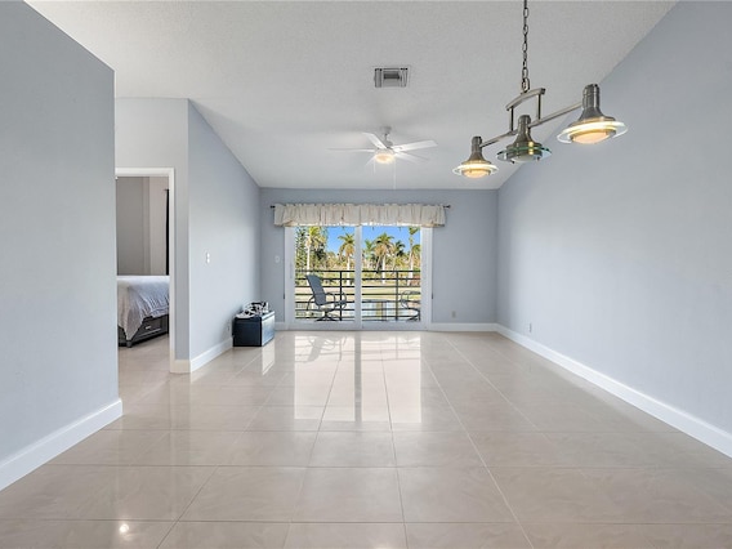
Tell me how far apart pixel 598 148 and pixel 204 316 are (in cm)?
415

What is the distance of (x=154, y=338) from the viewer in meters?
5.83

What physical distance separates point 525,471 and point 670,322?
1.63 meters

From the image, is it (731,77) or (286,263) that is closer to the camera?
(731,77)

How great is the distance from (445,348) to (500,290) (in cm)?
181

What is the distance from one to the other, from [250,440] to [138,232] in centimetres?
681

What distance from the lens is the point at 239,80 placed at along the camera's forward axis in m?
3.66

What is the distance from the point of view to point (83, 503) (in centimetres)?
179

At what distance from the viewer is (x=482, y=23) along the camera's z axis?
2.97 metres

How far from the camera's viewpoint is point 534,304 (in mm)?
5227

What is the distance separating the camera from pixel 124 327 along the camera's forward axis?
5.05 meters

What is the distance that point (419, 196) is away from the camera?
6.77 m

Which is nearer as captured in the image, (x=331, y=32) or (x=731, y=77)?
(x=731, y=77)

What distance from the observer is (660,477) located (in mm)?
2031

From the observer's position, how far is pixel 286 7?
9.23ft

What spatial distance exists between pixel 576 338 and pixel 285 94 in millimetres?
3722

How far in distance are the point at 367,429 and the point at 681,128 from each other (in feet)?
9.35

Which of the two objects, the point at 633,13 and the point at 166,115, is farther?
the point at 166,115

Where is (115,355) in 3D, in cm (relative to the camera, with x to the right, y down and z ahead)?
(-174, 56, 285)

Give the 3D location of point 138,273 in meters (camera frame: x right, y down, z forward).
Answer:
(-4.33, -0.01, 7.82)

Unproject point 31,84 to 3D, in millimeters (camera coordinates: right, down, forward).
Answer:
(-1726, -981, 2121)

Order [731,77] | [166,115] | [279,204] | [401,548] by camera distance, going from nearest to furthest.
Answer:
[401,548] → [731,77] → [166,115] → [279,204]

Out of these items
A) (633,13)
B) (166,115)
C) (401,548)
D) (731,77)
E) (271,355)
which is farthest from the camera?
(271,355)
